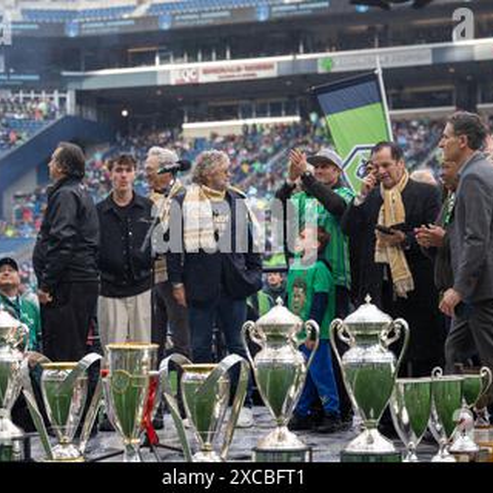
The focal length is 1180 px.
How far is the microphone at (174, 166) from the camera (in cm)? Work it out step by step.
Opposite edges: (158, 171), (191, 164)
Actual size across the line of sight ≈ 18.5 cm
Apparent size = √((191 − 158)² + (171 − 164)²) = 34 px
Distance = focal length × actual size / apparent size = 1180 × 18.5 / 34 = 642.1 cm
